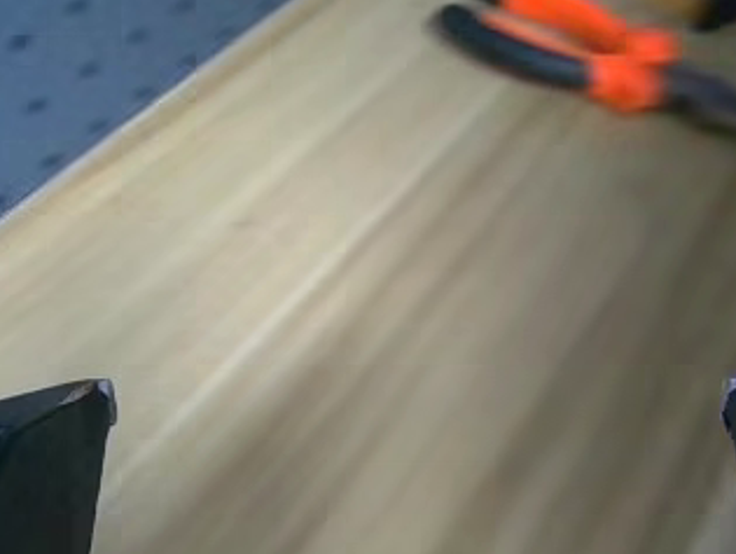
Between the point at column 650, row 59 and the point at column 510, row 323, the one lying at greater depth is the point at column 650, row 59.
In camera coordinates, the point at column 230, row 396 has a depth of 27.3 cm.
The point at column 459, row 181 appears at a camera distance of 34.4 cm.
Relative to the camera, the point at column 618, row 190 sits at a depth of 35.0 cm.
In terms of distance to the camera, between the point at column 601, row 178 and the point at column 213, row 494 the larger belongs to the point at column 601, row 178.
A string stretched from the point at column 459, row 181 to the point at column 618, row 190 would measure 6.0 cm.
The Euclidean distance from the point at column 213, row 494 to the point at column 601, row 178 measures 19.2 cm.
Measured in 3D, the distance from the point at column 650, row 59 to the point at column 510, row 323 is 14.7 cm.
